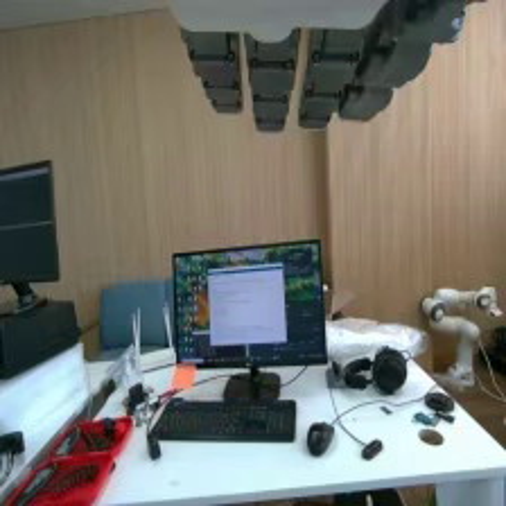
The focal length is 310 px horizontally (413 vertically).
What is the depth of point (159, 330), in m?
2.55
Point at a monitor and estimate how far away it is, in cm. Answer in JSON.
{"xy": [254, 308], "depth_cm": 109.0}
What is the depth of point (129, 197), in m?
2.76
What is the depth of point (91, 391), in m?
1.26
